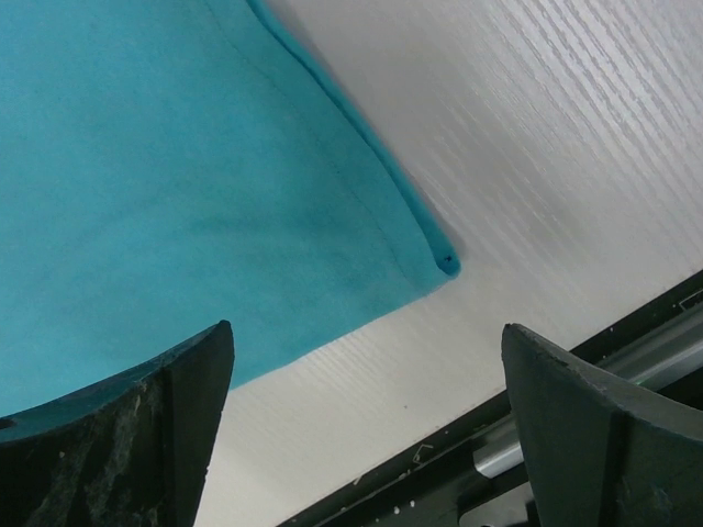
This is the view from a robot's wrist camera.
**Question:** Camera-to-pixel (673, 237) range (cm)?
**Answer:** 15.4

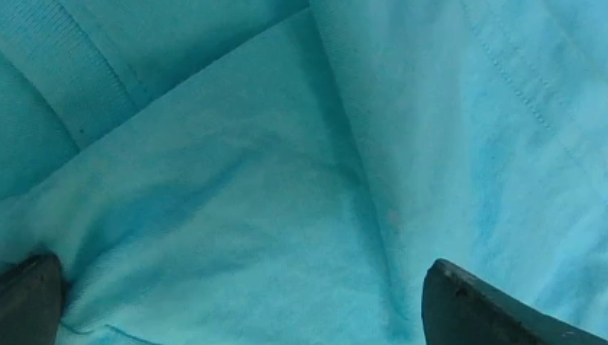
**Question:** Camera-to-pixel (146, 12) range (cm)?
**Answer:** 13.0

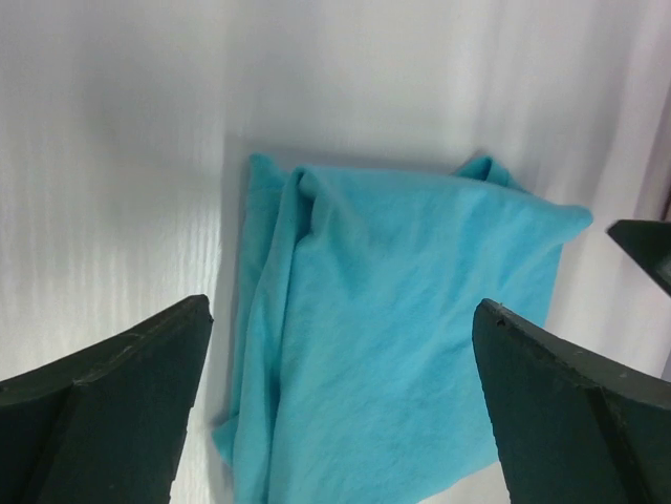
**Question:** Camera-to-pixel (101, 49) range (cm)?
**Answer:** 14.8

